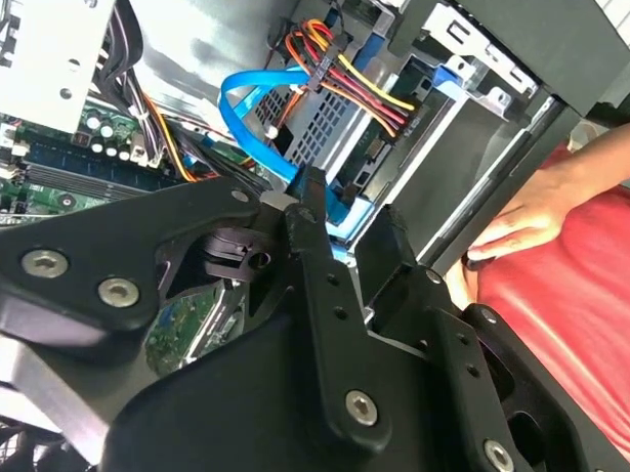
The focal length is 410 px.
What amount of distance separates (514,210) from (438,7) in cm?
39.6

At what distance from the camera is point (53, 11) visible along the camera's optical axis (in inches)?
4.59

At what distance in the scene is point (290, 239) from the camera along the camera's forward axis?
108 millimetres

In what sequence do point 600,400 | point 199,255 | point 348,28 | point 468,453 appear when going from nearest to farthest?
point 468,453
point 199,255
point 348,28
point 600,400

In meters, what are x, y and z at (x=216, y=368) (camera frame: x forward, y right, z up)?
(0.068, -0.016, -0.022)

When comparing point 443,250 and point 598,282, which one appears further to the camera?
point 598,282

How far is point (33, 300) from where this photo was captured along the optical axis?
0.061 meters

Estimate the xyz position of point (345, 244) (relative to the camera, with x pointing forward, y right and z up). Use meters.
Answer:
(0.238, 0.018, -0.005)

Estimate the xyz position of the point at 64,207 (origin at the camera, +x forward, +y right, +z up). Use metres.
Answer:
(0.310, -0.193, 0.022)

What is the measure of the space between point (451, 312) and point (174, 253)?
0.252 ft

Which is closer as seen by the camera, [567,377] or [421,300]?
[421,300]

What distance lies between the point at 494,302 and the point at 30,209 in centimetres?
67.6

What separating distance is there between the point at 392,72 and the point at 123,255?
161 millimetres

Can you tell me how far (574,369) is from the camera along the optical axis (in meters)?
0.597

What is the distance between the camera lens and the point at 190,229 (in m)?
0.092

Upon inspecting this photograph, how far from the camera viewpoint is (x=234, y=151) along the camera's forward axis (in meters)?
0.286

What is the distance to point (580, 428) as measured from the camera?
0.087m

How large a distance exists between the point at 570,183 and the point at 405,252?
49.0cm

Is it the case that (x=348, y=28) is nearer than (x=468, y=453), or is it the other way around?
(x=468, y=453)

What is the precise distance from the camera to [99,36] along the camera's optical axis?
124 mm

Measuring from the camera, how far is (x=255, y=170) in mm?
288

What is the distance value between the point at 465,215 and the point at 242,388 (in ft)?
0.675

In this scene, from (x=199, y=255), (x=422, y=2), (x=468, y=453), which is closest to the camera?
(x=468, y=453)
